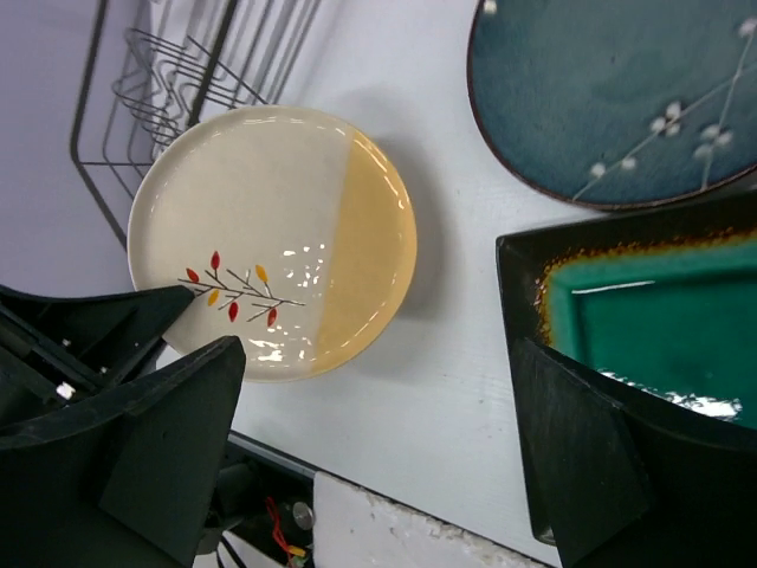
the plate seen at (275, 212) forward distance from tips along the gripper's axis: 19cm
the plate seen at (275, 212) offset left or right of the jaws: 8cm left
